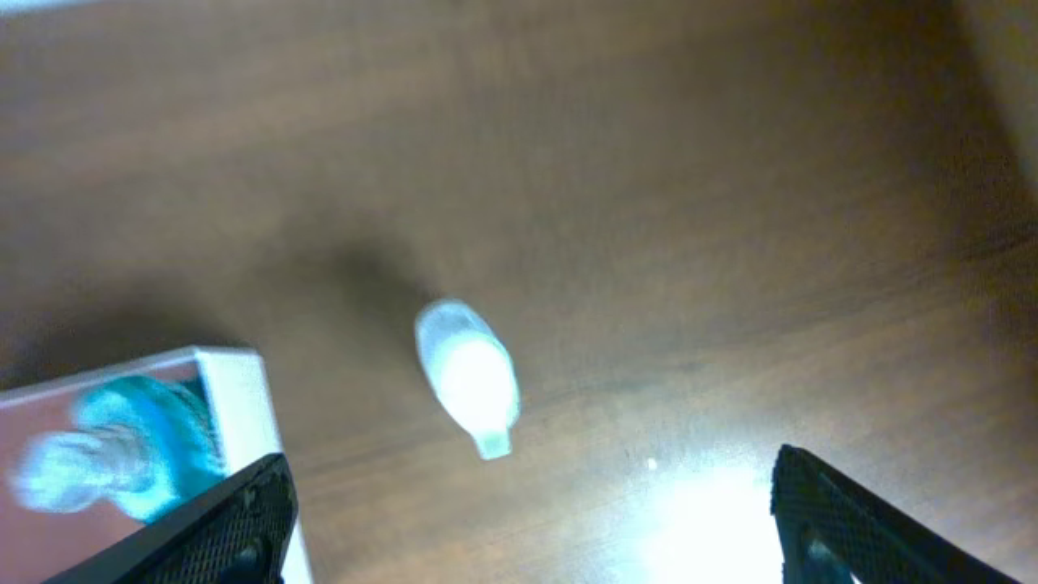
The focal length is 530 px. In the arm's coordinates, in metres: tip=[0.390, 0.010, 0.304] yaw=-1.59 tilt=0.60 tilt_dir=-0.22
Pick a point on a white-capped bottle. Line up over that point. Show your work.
White-capped bottle: pixel (466, 362)
Spot straight below the gripper: (470, 416)
Gap right in the picture ~ -0.003 m
Gap up in the picture ~ 0.025 m
Picture right, in the arm's axes = (cos(yaw), sin(yaw)) = (cos(-1.59), sin(-1.59)) = (-0.019, -1.000)
Picture up, in the arm's axes = (-sin(yaw), cos(yaw)) = (1.000, -0.019)
Move = gap right * picture right + gap up * picture up = -0.003 * (-0.019, -1.000) + 0.025 * (1.000, -0.019) = (0.025, 0.003) m
Goal = tip + move = (0.390, 0.010) + (0.025, 0.003) = (0.415, 0.013) m
Length of the move = sqrt(0.025**2 + 0.003**2) = 0.025 m
Lined up before the move (within 0.02 m)? 0.025 >= 0.02, so no
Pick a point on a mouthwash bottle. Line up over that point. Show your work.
Mouthwash bottle: pixel (138, 455)
Spot straight below the gripper: (470, 416)
Gap right in the picture ~ -0.147 m
Gap up in the picture ~ -0.017 m
Picture right, in the arm's axes = (cos(yaw), sin(yaw)) = (cos(-1.59), sin(-1.59)) = (-0.019, -1.000)
Picture up, in the arm's axes = (-sin(yaw), cos(yaw)) = (1.000, -0.019)
Move = gap right * picture right + gap up * picture up = -0.147 * (-0.019, -1.000) + (-0.017) * (1.000, -0.019) = (-0.014, 0.147) m
Goal = tip + move = (0.390, 0.010) + (-0.014, 0.147) = (0.376, 0.157) m
Length of the move = sqrt((-0.014)**2 + 0.147**2) = 0.148 m
Lined up before the move (within 0.02 m)? 0.148 >= 0.02, so no
